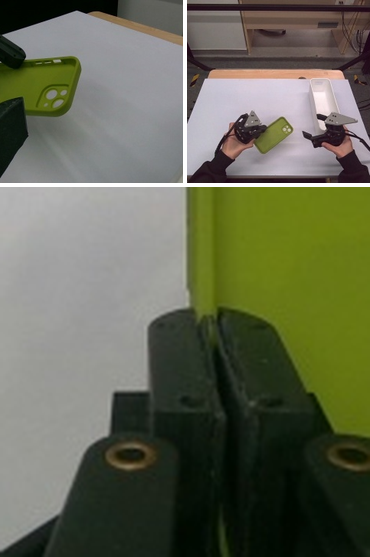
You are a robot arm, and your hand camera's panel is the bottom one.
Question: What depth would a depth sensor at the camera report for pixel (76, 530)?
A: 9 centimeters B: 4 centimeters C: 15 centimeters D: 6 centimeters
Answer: D

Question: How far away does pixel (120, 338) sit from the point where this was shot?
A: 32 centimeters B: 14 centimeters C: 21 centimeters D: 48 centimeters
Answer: C

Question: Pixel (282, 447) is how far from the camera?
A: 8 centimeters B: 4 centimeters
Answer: A

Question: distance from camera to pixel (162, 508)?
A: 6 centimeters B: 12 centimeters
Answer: A

